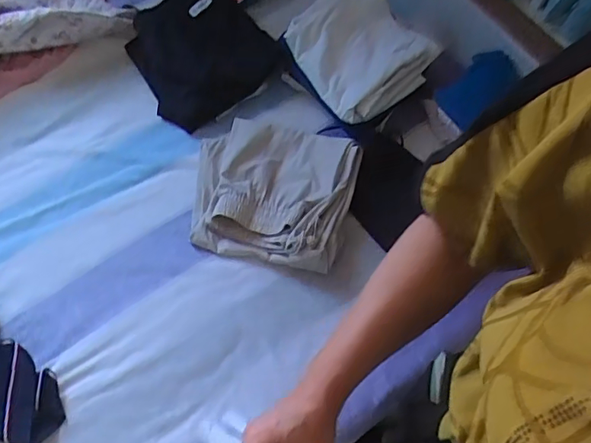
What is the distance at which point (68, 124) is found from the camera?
0.978 metres

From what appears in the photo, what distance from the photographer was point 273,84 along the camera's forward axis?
0.978m

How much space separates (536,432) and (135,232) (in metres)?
0.804

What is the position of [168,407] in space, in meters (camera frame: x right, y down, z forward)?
(-0.199, 0.293, 0.823)

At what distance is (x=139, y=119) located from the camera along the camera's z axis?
39.65 inches

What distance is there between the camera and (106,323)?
868 millimetres

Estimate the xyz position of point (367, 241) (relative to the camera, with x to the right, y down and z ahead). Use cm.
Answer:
(12.5, 3.5, 91.1)

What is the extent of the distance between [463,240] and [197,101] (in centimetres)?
71.5

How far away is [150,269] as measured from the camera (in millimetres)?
905

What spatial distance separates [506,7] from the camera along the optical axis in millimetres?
921

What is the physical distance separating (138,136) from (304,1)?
425 millimetres

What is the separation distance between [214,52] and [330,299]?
1.641ft

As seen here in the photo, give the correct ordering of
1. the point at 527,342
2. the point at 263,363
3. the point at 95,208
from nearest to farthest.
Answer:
the point at 527,342 → the point at 263,363 → the point at 95,208

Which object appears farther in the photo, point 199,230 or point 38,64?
point 38,64

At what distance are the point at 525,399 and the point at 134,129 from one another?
2.909ft

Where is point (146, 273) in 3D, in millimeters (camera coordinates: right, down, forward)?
(-256, 90, 902)

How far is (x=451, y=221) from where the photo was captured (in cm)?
41.6

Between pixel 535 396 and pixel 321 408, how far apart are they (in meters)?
0.210

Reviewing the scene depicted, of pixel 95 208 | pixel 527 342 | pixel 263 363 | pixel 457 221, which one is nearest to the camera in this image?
pixel 527 342

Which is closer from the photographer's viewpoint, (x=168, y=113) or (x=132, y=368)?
(x=132, y=368)

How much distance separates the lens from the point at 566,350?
25.7 cm

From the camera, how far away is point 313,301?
0.884 metres
